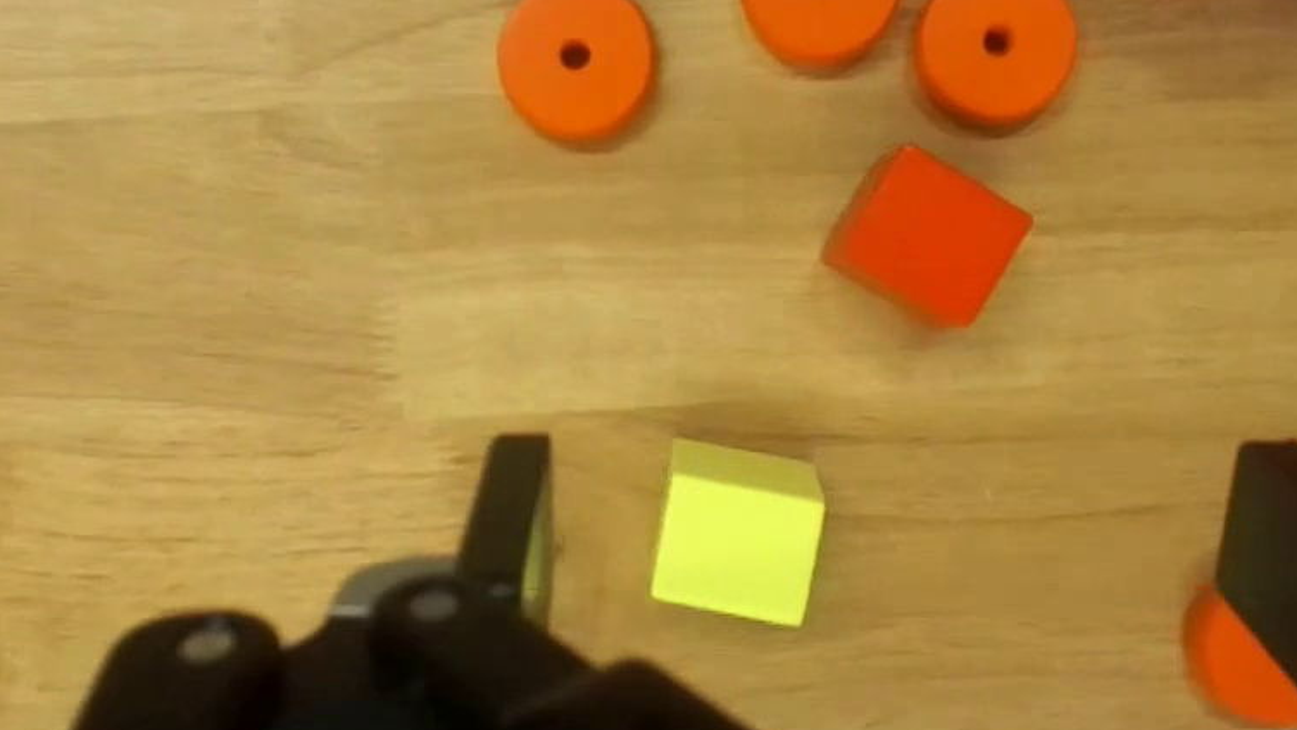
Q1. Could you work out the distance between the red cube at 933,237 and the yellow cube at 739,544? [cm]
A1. Roughly 7.8cm.

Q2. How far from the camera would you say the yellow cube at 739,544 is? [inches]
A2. 10.8in or so.

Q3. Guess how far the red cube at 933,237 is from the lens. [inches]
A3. Roughly 10.5in from the viewpoint.

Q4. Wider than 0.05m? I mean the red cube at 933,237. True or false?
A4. False

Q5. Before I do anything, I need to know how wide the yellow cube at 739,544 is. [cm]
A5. 3.5cm wide.

